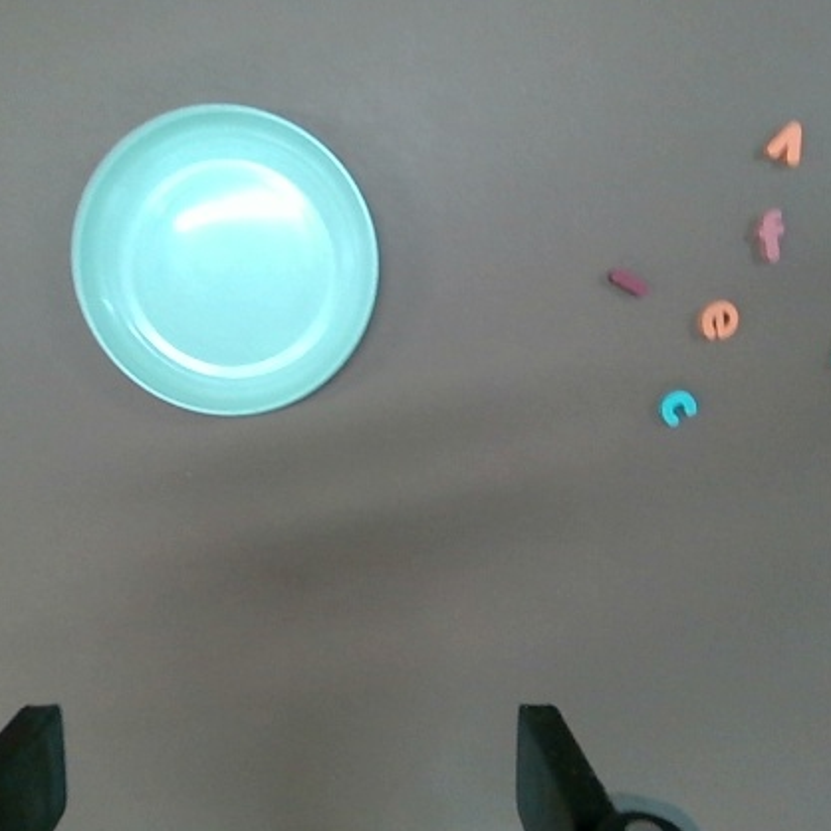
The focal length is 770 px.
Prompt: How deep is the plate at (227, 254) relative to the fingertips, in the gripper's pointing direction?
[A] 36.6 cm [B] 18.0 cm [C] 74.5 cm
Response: [A] 36.6 cm

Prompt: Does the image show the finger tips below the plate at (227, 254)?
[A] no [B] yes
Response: [B] yes

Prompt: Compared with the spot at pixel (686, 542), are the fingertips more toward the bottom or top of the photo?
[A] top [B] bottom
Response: [B] bottom

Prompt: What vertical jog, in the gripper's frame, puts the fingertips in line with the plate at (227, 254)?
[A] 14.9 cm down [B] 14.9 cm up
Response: [B] 14.9 cm up

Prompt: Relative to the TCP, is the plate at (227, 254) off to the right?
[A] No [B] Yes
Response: [A] No

